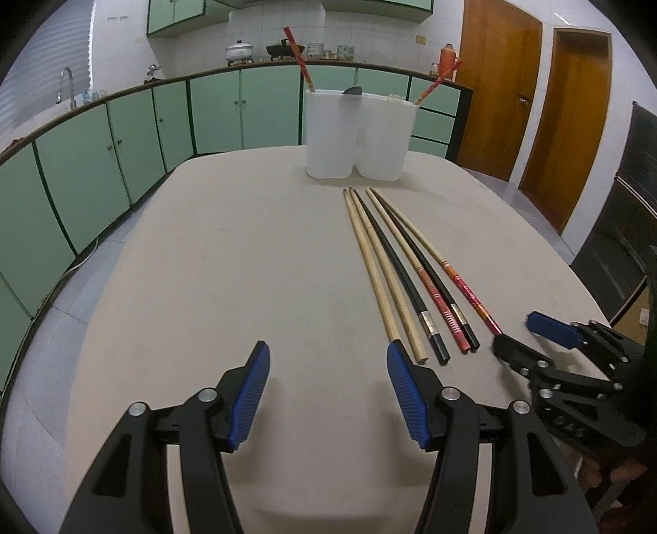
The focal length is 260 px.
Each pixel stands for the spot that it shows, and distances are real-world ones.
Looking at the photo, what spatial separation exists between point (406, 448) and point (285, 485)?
68mm

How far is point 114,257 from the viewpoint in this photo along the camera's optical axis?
91.3cm

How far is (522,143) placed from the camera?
5.985 feet

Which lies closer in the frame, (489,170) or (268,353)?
(268,353)

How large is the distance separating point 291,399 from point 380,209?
225 millimetres

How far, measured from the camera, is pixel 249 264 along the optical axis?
207 mm

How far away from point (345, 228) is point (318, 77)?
1.697 m

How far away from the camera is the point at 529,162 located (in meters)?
1.817

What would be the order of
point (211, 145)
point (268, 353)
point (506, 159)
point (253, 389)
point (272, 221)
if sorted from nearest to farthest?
point (253, 389) < point (268, 353) < point (272, 221) < point (211, 145) < point (506, 159)

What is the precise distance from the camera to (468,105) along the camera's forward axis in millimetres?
1346

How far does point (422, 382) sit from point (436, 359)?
0.080 m

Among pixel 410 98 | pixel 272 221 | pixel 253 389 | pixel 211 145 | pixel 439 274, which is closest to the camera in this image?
pixel 253 389

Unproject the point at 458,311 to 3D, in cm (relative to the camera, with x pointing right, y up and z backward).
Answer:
(10.2, -3.4, -17.8)

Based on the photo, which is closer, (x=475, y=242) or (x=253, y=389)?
(x=253, y=389)

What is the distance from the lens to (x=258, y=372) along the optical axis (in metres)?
0.099

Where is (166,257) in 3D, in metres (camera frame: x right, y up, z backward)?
(-0.154, 0.011, -0.207)

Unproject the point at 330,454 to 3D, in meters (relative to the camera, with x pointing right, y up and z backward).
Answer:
(0.001, -0.097, -0.106)

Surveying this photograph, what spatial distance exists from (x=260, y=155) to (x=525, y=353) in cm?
45.5

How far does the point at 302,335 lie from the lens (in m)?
0.161

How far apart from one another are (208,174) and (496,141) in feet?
8.816

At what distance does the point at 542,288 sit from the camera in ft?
0.697

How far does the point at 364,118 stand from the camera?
0.285 m

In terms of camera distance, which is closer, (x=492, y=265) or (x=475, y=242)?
(x=492, y=265)
